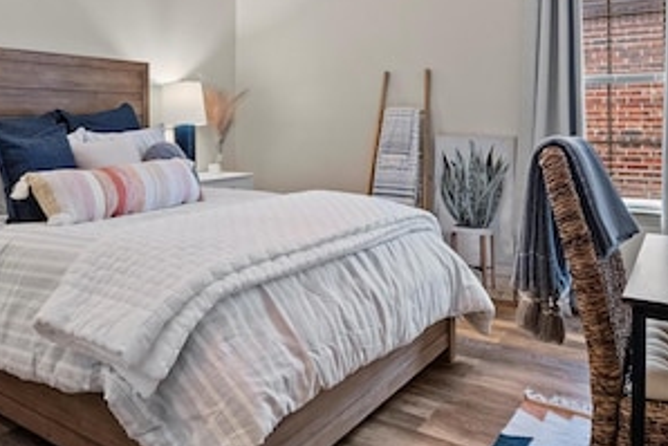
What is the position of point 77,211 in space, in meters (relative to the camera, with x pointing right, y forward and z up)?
(-1.10, 2.56, 0.06)

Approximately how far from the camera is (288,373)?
187cm

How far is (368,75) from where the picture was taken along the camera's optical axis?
15.3ft

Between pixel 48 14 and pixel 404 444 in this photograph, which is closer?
pixel 404 444

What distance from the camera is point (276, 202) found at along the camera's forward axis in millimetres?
2838

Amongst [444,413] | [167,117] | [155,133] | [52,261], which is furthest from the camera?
[167,117]

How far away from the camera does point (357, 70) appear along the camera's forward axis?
4.70m

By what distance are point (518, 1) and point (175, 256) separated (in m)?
3.12

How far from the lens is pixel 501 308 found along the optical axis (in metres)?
4.09

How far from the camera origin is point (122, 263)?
6.31 feet

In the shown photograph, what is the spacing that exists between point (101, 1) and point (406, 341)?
3.11 meters

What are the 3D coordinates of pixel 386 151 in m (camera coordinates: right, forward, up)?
(0.38, 4.53, 0.55)

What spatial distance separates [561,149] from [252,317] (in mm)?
990

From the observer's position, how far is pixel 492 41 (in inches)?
162

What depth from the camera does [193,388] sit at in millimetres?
1726

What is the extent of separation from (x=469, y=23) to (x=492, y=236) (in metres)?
1.47

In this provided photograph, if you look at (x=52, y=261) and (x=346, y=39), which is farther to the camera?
(x=346, y=39)

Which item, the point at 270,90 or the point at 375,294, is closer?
the point at 375,294

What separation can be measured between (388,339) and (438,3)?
9.24 ft

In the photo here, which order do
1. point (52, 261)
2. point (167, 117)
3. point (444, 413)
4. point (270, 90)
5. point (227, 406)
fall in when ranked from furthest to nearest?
point (270, 90) > point (167, 117) > point (444, 413) > point (52, 261) > point (227, 406)

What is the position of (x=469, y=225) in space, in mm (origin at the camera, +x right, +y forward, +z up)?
(910, 4312, 16)

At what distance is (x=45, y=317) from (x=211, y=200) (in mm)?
1488

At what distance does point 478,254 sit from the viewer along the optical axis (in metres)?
4.42
